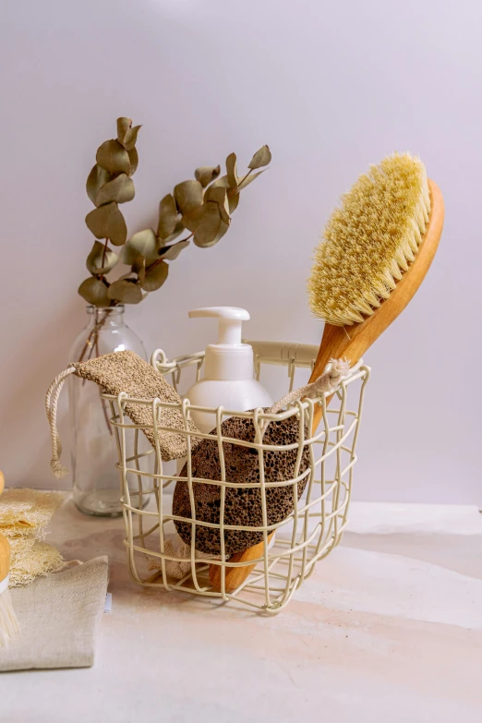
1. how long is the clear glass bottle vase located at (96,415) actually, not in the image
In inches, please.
At its longest, the clear glass bottle vase located at (96,415) measures roughly 7.7 in.
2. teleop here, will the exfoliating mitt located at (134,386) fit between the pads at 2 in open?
no
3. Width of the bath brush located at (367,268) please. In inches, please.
The bath brush located at (367,268) measures 3.2 in across.
